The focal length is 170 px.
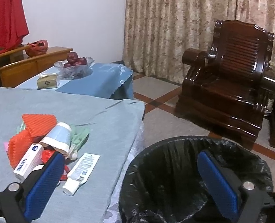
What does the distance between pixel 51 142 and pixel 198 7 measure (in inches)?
88.38

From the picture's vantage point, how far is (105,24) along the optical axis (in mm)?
2286

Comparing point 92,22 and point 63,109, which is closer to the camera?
point 63,109

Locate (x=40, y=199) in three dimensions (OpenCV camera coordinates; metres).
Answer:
(-0.054, 0.050, 0.071)

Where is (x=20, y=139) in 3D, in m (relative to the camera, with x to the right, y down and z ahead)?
(-0.269, 0.068, 0.306)

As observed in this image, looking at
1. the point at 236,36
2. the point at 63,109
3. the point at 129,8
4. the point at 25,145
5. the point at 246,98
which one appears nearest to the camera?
the point at 25,145

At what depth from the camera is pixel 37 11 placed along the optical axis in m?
1.409

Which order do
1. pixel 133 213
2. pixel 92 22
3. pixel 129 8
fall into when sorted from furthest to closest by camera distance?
pixel 129 8 > pixel 92 22 > pixel 133 213

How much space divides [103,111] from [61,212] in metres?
0.403

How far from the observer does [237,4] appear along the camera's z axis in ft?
4.370

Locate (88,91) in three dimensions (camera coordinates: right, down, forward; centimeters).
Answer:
(-24.7, -10.1, 79.3)

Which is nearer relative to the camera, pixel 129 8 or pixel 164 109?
pixel 164 109

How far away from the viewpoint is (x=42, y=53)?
4.631 ft

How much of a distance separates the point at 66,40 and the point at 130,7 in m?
1.266

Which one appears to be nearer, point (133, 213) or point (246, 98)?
point (133, 213)

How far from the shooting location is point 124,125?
52.3 centimetres

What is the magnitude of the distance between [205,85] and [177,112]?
389mm

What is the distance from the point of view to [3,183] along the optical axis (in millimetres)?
284

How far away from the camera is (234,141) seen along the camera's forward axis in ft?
4.011

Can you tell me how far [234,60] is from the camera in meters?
1.508

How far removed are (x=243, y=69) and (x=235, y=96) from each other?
1.835 feet

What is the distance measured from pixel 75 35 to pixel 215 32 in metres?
1.795

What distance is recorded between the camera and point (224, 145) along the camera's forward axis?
0.415 m
